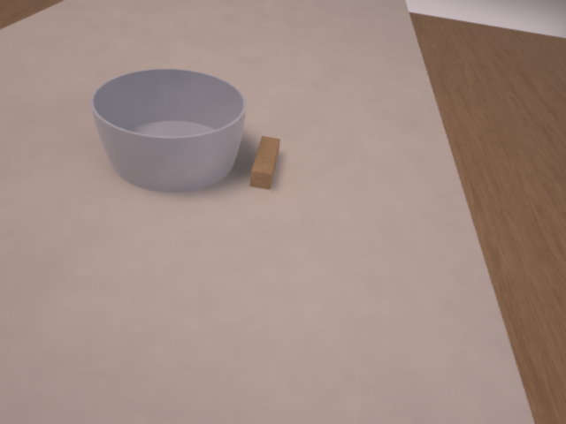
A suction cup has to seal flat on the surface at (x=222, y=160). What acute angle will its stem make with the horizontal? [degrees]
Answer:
9
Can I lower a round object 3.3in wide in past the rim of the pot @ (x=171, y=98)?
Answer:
Yes
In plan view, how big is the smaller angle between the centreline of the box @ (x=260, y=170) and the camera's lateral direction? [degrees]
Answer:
83
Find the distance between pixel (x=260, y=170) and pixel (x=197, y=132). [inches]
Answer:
4.3
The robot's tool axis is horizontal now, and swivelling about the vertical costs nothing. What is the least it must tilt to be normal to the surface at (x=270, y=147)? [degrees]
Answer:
90
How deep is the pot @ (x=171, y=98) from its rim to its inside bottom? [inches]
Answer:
2.3
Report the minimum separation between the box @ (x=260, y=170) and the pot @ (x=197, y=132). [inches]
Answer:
0.7
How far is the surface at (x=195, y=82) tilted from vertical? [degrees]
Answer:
3
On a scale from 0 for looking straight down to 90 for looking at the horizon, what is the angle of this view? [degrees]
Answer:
50
